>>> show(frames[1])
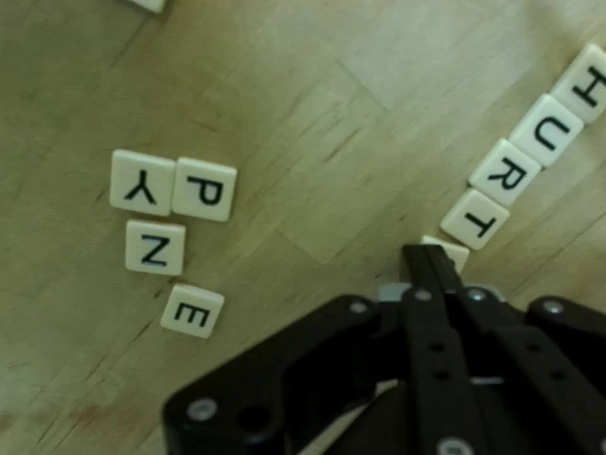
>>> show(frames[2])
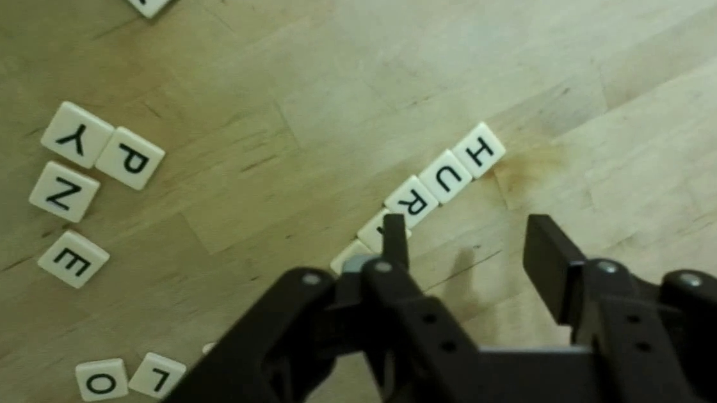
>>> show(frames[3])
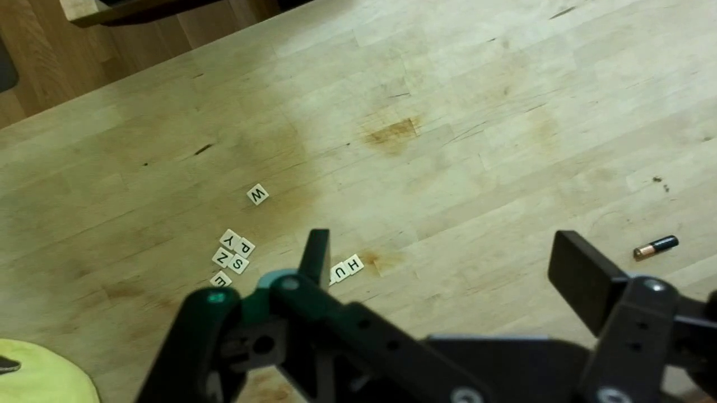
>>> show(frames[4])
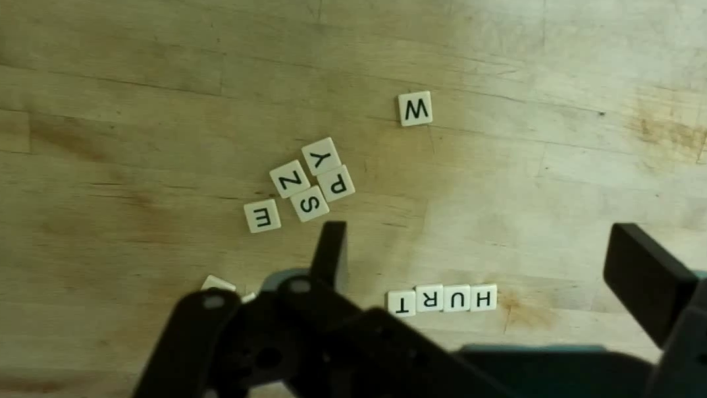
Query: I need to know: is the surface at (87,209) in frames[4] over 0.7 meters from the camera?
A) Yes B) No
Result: B)
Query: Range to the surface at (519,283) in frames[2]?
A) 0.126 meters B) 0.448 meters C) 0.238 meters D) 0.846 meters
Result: C)
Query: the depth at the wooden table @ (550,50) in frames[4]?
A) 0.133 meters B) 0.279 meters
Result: B)
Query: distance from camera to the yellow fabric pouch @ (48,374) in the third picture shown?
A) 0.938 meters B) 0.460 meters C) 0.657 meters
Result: B)
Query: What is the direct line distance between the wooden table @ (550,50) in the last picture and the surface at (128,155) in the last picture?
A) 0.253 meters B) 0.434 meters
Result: A)
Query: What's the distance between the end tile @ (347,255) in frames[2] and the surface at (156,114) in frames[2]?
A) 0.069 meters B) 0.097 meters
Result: B)
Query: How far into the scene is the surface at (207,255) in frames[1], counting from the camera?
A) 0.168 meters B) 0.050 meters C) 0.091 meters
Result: A)
